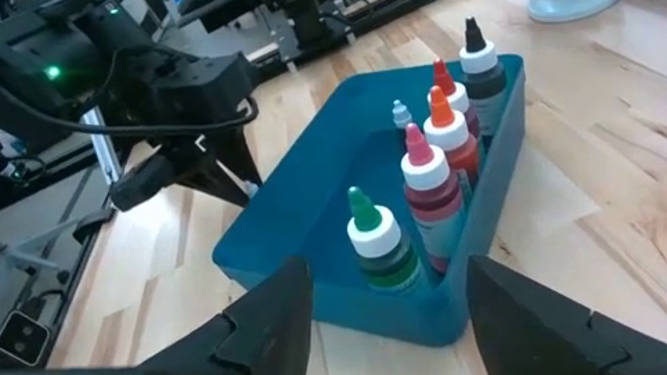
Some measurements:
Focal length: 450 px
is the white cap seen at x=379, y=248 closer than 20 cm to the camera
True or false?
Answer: false
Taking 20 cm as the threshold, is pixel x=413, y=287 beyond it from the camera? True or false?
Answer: true
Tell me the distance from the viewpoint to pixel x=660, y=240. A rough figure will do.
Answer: 28 cm
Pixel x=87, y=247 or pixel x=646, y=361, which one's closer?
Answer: pixel x=646, y=361
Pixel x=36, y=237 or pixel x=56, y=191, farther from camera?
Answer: pixel x=36, y=237
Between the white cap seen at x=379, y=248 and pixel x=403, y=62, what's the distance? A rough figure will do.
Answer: 43 cm
